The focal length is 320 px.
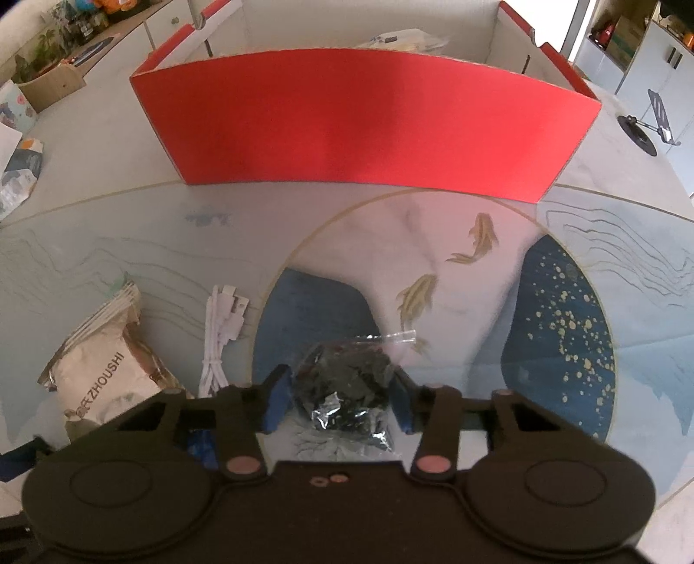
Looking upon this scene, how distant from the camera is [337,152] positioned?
19.0 cm

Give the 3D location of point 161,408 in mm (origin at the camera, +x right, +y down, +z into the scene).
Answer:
(-51, 31, 78)

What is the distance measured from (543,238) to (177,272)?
26.0 centimetres

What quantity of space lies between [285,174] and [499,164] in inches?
5.74

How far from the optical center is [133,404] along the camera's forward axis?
0.439 feet

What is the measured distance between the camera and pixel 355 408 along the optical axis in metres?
0.130

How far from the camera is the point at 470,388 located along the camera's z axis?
0.166 m

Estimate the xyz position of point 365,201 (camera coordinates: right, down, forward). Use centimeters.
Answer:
(1.6, -6.5, 21.3)

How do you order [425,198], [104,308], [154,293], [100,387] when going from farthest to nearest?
1. [425,198]
2. [154,293]
3. [104,308]
4. [100,387]

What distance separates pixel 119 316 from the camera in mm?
162

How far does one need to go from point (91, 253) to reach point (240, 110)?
0.171 meters

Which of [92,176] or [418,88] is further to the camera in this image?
[92,176]

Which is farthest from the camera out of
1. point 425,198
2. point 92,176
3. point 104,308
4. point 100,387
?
point 92,176

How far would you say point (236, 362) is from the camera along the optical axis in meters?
0.174

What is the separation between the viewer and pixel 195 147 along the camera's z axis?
0.603 ft

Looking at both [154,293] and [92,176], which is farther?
[92,176]

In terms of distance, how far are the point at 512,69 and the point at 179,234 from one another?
318 mm

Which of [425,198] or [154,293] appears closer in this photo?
[154,293]

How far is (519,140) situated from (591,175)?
16.0 centimetres

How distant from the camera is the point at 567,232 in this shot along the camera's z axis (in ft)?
0.671

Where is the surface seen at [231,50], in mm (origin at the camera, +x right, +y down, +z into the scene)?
(-108, -241, 233)

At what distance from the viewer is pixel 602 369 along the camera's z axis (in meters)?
0.164

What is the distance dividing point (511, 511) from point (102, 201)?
33.4 cm
